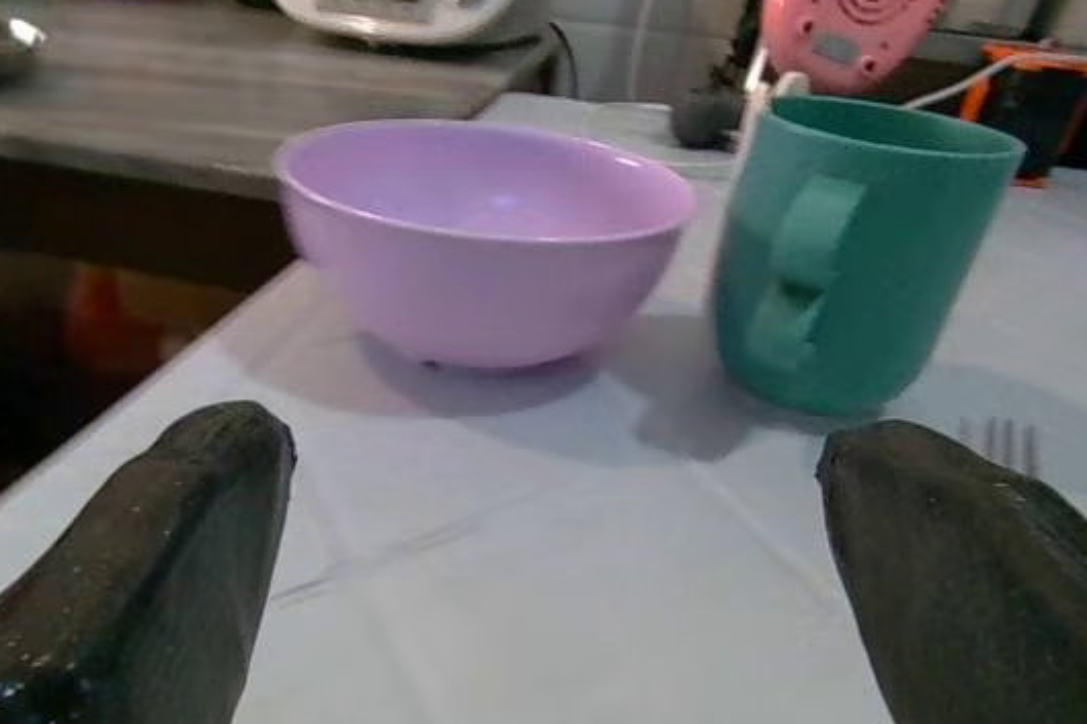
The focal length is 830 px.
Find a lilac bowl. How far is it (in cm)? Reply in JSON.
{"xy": [411, 191], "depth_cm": 34.3}
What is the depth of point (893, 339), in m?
0.258
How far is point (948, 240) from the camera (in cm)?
23.7
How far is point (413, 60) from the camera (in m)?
0.810
